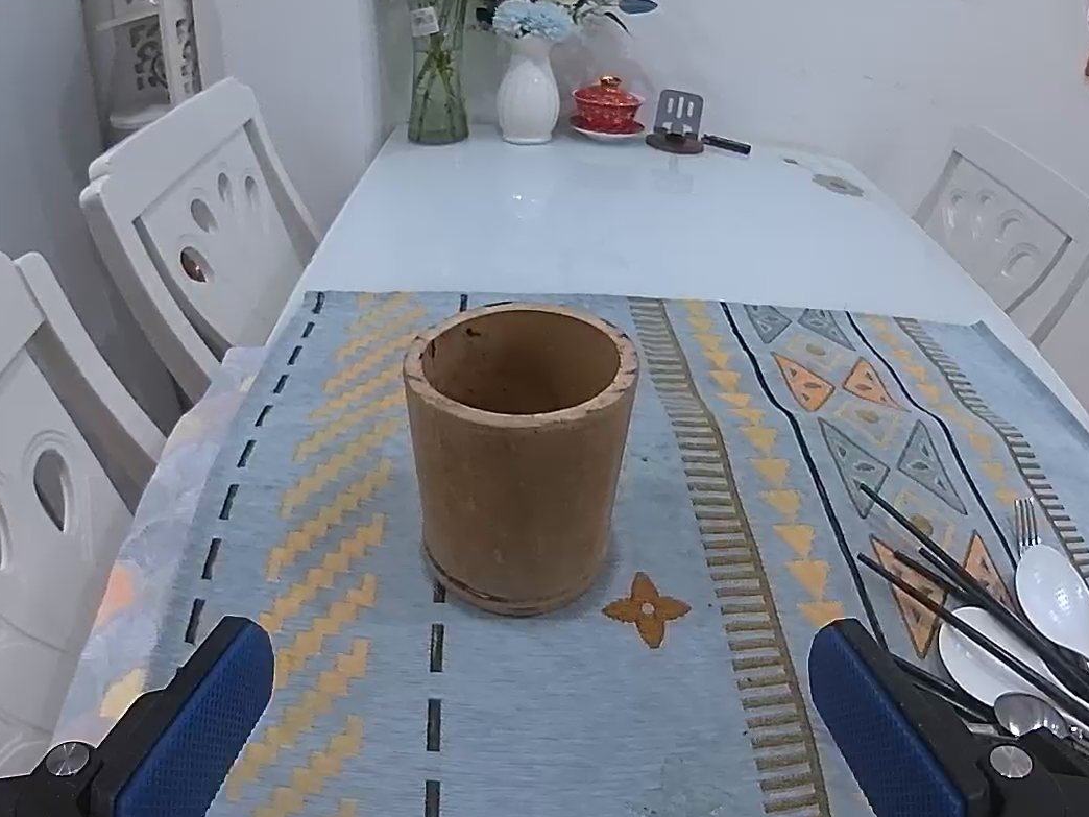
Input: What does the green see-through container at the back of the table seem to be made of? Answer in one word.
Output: Glass
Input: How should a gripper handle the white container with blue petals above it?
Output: Grip it gently around the body and keep it upright so it doesn't tip or break.
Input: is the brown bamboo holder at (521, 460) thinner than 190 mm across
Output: yes
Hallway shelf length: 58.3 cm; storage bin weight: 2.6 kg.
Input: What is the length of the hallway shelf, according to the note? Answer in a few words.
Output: 58.3 cm
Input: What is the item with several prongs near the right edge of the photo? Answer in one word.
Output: Fork
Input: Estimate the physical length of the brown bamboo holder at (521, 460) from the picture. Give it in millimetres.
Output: about 147 mm
